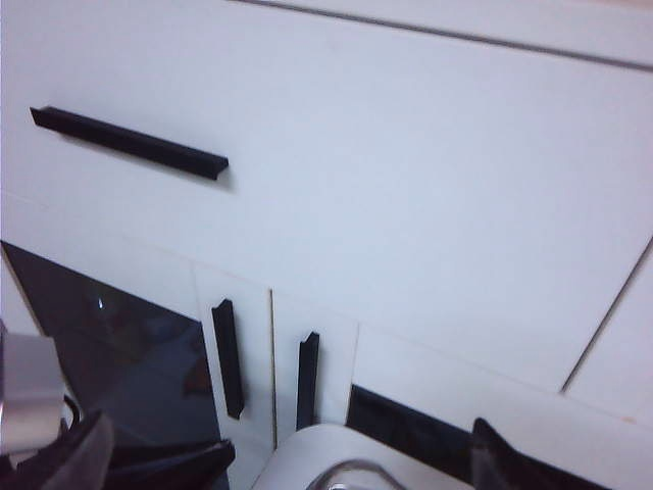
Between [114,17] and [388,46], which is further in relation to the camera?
[114,17]

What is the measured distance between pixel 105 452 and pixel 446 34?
186mm

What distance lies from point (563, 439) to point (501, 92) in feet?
0.742

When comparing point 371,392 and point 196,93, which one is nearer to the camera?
point 196,93

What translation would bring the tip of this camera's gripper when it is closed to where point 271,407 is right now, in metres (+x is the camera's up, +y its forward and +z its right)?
(-0.113, 0.330, -0.046)

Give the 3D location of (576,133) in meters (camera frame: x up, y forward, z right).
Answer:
(0.045, 0.192, 0.101)

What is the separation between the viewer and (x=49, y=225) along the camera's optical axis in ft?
1.339

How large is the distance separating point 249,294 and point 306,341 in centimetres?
5.5

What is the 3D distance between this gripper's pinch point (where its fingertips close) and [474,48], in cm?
16.4

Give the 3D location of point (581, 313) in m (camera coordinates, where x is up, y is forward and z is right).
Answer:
(-0.036, 0.238, 0.127)

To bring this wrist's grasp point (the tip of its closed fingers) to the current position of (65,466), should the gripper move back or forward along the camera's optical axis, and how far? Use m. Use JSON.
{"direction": "back", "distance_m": 0.019}

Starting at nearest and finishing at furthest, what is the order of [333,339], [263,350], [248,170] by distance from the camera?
[248,170] → [333,339] → [263,350]

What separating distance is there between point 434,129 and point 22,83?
0.932 feet

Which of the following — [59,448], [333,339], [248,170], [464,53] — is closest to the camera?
[59,448]

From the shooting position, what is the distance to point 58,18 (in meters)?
0.273

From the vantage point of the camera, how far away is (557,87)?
0.608 feet

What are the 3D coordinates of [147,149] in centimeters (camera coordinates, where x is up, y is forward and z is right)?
(5.7, 28.5, -11.3)

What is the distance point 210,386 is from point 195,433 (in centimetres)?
13.4

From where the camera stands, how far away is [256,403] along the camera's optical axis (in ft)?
1.418

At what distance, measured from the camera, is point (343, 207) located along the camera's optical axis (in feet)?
0.865

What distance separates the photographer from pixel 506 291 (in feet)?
0.819

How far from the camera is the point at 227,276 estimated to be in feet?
1.130

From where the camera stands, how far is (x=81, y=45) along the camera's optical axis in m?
0.277

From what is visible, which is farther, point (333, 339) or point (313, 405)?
point (313, 405)

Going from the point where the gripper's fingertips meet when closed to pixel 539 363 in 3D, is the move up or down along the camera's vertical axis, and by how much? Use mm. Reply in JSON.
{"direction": "down", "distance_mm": 32}

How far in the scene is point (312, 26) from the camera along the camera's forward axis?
21.3 cm

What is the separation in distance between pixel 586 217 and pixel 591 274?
31 millimetres
